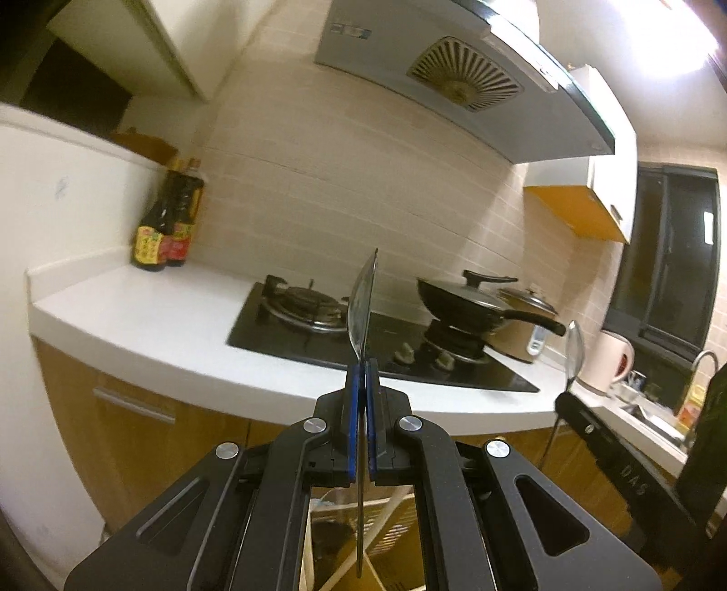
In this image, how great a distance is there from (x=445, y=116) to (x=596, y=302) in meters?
1.17

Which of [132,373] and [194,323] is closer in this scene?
[132,373]

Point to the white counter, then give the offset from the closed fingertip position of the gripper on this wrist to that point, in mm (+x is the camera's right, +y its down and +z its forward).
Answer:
(137, 318), offset (-334, -10, 183)

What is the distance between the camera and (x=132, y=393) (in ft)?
0.86

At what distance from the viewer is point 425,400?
0.41m

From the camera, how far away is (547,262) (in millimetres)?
1153

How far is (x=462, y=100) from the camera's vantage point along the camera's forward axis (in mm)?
659

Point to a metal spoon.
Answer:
[361, 313]

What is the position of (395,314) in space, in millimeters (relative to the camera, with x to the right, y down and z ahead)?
(117, 44, 998)

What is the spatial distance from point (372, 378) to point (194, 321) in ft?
1.30

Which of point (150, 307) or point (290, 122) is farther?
point (290, 122)

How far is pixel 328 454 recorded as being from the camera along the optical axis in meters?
0.07

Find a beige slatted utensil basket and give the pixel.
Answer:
(386,532)

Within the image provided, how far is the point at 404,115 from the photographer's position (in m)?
0.81

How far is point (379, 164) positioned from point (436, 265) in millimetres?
412

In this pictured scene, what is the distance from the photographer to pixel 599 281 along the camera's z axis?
41.62 inches

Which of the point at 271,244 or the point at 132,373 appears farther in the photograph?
the point at 271,244

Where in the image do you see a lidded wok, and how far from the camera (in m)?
(472, 304), 0.631 m

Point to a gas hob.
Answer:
[389,345]

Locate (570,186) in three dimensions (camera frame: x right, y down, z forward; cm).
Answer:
(78.4, -43.9, 77.8)

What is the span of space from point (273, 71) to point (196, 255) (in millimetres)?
661

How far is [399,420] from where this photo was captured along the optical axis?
81 mm
